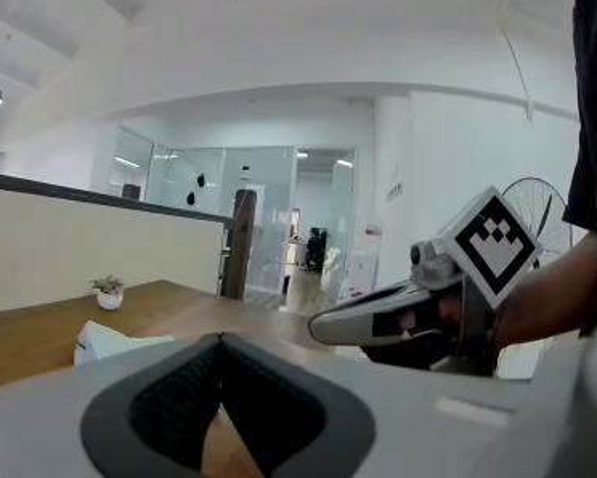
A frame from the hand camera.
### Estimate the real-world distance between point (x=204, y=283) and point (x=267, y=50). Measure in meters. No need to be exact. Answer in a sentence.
It's about 2.1 m.

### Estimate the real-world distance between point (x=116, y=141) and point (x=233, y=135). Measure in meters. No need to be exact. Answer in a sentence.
It's about 2.0 m.

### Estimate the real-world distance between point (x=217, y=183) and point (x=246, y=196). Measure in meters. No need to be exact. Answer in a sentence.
It's about 2.3 m.

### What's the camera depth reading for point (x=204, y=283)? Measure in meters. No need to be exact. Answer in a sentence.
I'd estimate 1.2 m.

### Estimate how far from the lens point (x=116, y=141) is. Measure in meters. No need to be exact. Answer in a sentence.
Point (x=116, y=141) sits about 2.8 m away.

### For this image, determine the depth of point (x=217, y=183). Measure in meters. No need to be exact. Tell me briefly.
3.9 m.

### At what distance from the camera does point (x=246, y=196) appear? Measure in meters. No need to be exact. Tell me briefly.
1.9 m.

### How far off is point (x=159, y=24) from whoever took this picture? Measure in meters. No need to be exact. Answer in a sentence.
It's 2.0 m away.

